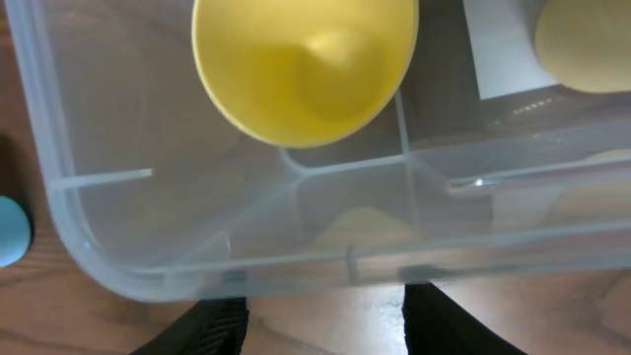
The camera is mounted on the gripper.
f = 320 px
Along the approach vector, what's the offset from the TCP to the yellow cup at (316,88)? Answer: 10.4 cm
